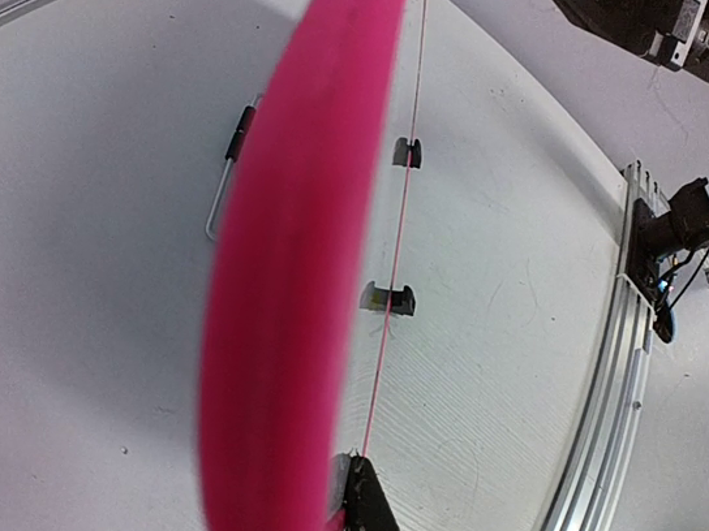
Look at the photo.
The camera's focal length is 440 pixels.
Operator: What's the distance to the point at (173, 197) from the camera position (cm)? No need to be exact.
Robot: It's 31 centimeters away.
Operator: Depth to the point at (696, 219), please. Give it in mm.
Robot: The point at (696, 219) sits about 494 millimeters away.
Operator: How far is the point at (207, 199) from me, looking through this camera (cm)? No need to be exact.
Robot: About 32 centimeters from the camera.
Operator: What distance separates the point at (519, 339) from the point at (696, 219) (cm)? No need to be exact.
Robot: I'd say 36 centimeters.
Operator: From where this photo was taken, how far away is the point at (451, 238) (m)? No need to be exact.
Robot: Somewhere near 0.42 meters.
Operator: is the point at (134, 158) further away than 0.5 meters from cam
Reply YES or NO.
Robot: NO
